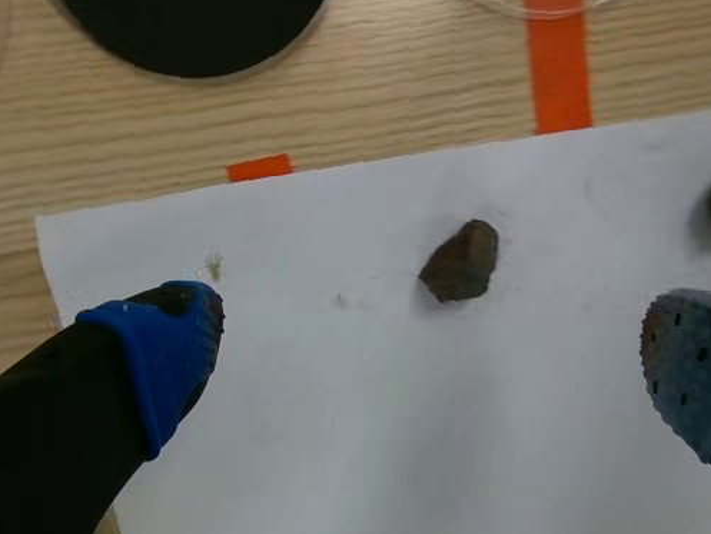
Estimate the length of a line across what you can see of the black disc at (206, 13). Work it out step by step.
Actual size ≈ 7.5 cm
Edge pixels: (65, 13), (319, 13)
Apparent size = 319 − 65 = 254 px
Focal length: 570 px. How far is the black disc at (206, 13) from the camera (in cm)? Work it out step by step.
Distance = focal length × actual size / apparent size = 570 × 7.5 / 254 = 16.8 cm
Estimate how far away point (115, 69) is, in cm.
16.9
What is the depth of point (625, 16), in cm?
18.7
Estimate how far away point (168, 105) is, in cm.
17.4
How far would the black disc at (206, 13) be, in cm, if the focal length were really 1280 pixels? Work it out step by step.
Distance = focal length × actual size / apparent size = 1280 × 7.5 / 254 = 37.8 cm
